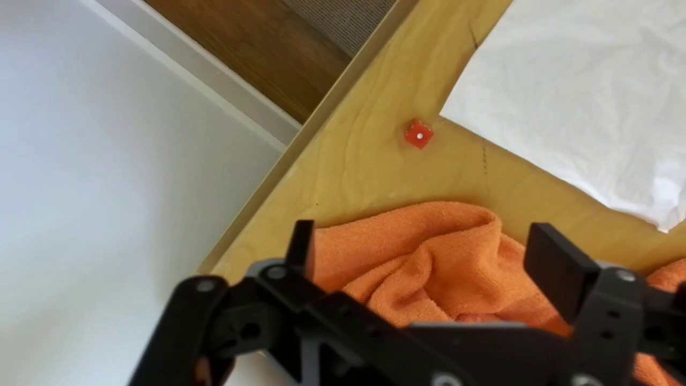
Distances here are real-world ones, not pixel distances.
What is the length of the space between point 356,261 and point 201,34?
918 millimetres

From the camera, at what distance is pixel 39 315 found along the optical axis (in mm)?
489

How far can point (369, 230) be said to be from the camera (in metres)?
0.31

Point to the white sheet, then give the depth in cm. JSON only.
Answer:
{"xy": [579, 96], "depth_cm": 26.8}

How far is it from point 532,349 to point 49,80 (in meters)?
0.83

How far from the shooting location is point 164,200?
2.184ft

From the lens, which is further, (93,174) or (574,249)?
(93,174)

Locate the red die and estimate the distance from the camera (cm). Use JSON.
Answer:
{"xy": [418, 134], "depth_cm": 27.8}

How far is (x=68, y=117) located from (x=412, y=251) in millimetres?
632

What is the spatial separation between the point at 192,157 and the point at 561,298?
2.411 feet

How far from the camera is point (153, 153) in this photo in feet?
2.32

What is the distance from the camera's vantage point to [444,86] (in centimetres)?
27.4

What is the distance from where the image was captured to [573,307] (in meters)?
0.13

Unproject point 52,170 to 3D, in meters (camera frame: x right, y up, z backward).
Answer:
(-0.436, 0.035, -0.586)

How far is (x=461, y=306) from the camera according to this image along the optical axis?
0.29m

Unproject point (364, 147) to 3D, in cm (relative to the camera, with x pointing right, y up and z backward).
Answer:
(1.4, 3.5, -29.7)

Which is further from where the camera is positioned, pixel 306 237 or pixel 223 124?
pixel 223 124

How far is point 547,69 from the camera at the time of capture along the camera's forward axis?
0.26 metres

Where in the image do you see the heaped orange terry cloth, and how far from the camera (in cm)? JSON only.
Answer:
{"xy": [445, 257], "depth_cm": 29.0}

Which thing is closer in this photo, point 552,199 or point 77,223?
point 552,199
